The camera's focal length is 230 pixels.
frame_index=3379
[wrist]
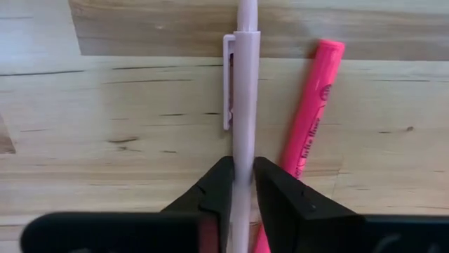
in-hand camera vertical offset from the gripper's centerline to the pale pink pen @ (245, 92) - 3.8 cm up.
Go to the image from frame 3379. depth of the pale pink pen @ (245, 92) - 8.9 cm.
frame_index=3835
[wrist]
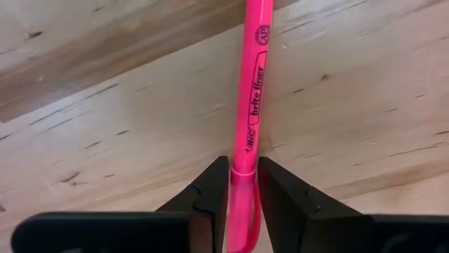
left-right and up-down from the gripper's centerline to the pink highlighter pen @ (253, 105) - 0.1 cm right, 3.2 cm up.
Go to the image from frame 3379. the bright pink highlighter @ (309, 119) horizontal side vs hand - Right.
